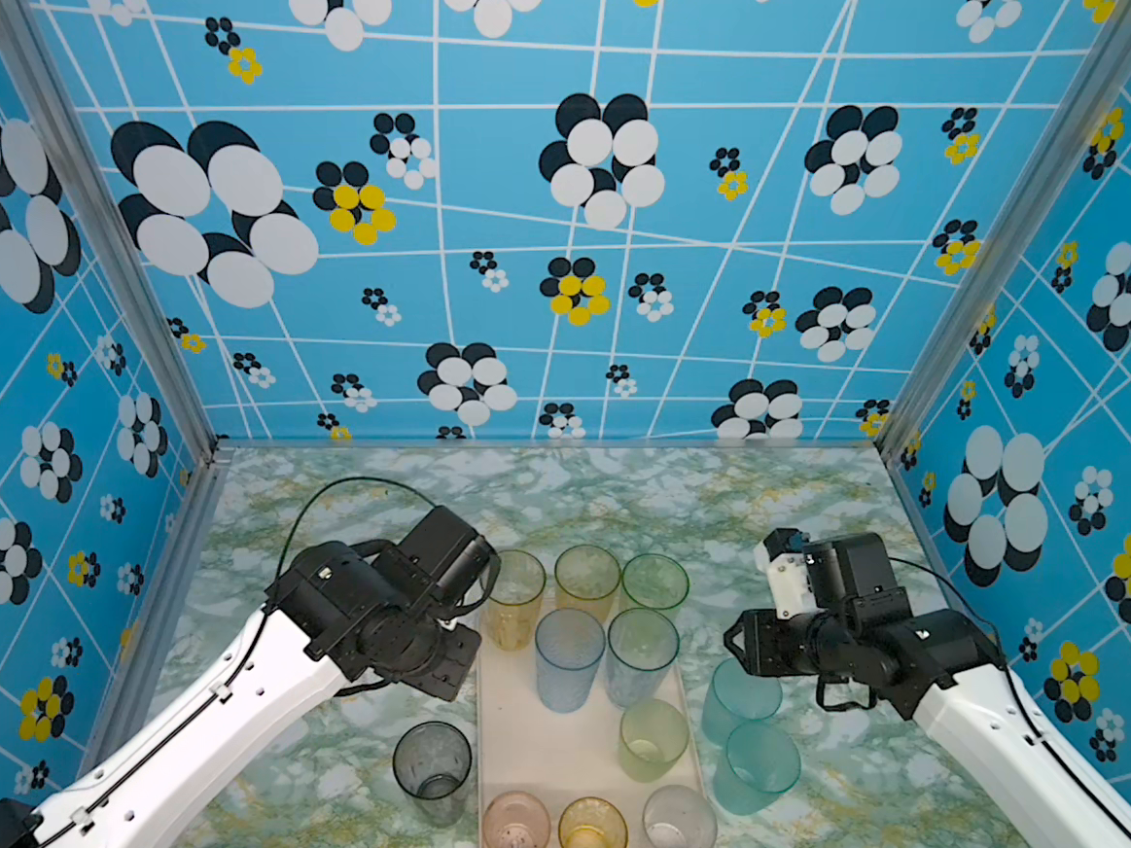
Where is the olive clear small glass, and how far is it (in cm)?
(593, 835), 82.5 cm
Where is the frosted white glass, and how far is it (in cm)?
(678, 830), 82.5 cm
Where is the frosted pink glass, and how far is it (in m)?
(516, 826), 0.828 m
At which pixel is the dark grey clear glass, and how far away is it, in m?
(435, 776), 0.867 m
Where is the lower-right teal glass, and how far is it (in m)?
(765, 765), 0.815 m
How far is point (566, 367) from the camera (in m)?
1.16
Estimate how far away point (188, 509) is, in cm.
120.8
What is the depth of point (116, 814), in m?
0.40
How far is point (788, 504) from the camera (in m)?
1.15
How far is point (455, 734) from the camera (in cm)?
76.5
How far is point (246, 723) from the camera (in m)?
0.43
